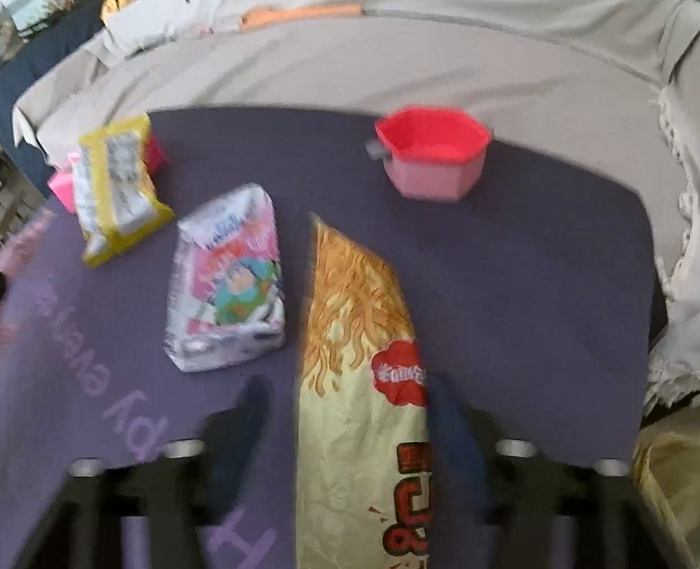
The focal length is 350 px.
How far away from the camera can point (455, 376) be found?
13.7cm

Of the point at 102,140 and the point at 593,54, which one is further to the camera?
the point at 593,54

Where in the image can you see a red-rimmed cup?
[435, 153]

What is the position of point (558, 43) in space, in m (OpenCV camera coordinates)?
(0.390, -0.457, 0.444)

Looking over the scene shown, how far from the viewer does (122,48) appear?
113.7 centimetres

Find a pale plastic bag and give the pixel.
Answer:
[695, 478]

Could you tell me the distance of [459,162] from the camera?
17.2 cm

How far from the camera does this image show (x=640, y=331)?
0.131 meters

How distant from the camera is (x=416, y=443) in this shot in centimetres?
9.6

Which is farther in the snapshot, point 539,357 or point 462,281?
point 462,281

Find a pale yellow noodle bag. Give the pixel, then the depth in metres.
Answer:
(358, 451), 0.095 metres

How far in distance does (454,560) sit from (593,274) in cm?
15.5

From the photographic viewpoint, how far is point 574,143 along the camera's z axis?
0.890ft

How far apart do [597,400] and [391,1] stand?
839 mm

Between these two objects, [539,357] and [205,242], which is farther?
[205,242]

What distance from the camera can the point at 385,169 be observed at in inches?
8.77

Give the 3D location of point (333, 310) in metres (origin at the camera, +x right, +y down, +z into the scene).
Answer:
(-0.006, 0.009, 0.121)

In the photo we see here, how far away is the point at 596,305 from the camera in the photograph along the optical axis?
14.4 cm

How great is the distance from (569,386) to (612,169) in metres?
0.252

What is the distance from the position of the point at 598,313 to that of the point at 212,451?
175mm
